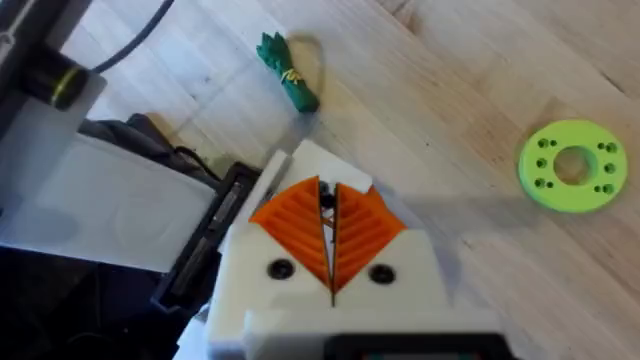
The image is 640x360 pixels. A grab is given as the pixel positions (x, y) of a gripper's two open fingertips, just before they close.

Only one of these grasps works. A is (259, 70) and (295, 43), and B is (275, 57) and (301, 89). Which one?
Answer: A

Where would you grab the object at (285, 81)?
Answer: [[273, 86], [306, 65]]

